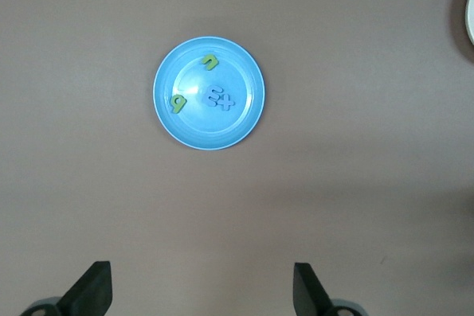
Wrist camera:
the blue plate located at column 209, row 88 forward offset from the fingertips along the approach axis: 16.4 in
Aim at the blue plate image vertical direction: up
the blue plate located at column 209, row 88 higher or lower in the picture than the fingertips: higher
